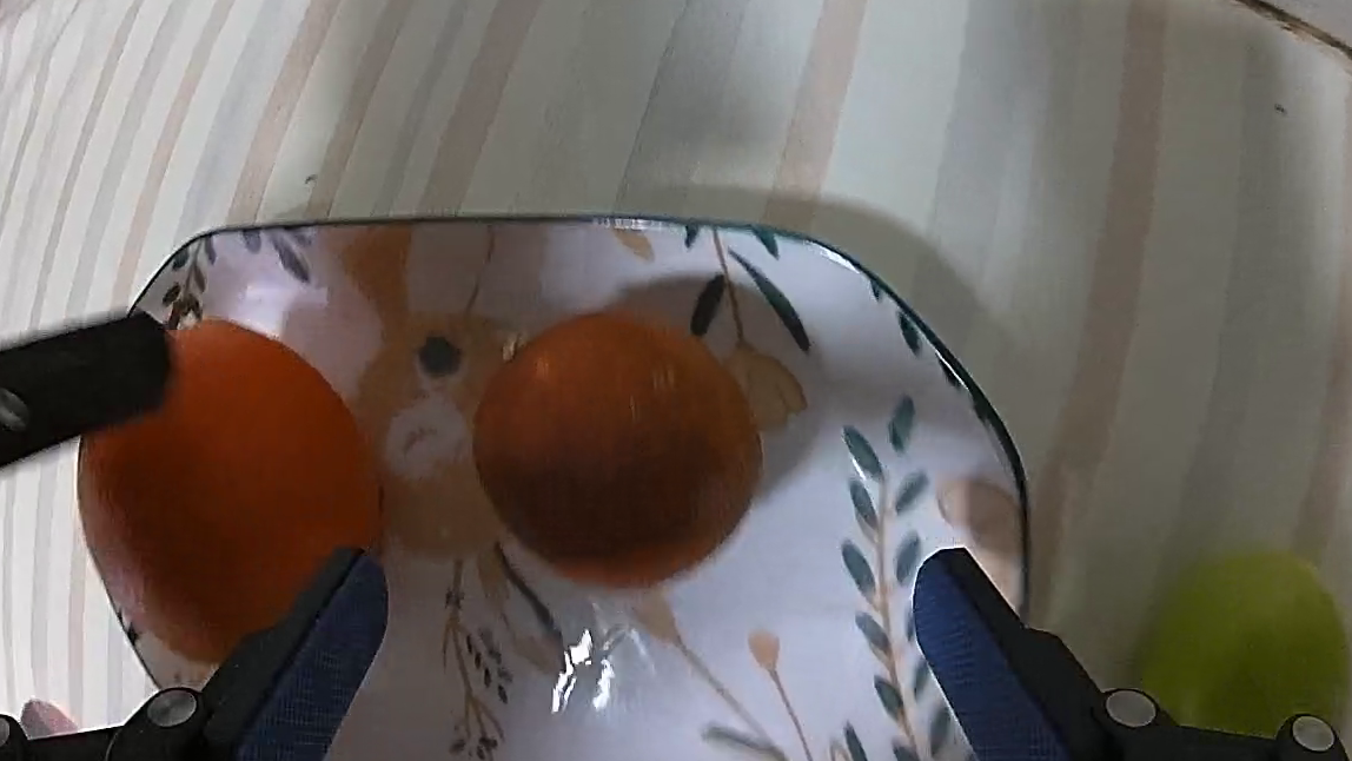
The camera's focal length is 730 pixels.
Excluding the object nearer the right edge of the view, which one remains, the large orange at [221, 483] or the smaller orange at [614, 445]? the large orange
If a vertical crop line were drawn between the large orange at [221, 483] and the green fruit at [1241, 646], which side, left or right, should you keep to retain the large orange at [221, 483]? left
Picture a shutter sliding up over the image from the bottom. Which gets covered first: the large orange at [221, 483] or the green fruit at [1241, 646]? the green fruit
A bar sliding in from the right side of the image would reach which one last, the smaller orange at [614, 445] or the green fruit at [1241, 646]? the smaller orange
